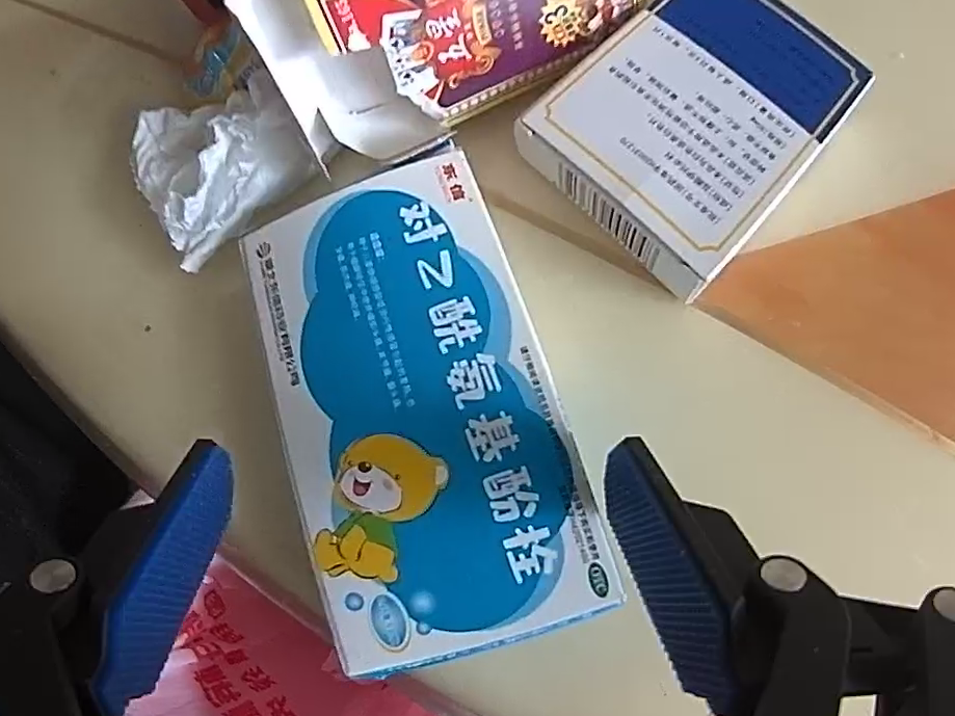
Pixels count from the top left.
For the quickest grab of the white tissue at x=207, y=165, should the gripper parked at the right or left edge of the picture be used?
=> left
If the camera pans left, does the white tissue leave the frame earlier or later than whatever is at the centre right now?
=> later
